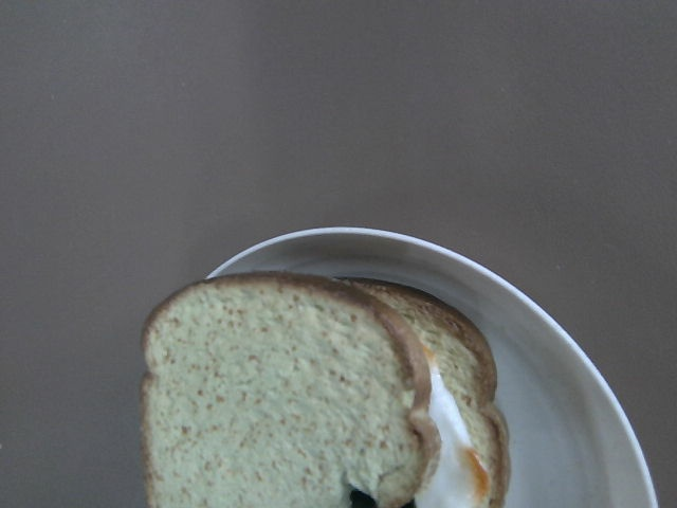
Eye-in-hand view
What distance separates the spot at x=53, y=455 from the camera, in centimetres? Close to 28.7 cm.
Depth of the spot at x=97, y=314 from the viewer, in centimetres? Depth: 26.1 cm.
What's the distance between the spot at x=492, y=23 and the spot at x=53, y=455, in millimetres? Somewhere around 320 mm.
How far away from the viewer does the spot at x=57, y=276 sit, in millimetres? The depth is 271 mm.
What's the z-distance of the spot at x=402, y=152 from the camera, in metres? About 0.187 m.
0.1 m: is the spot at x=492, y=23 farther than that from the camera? Yes.
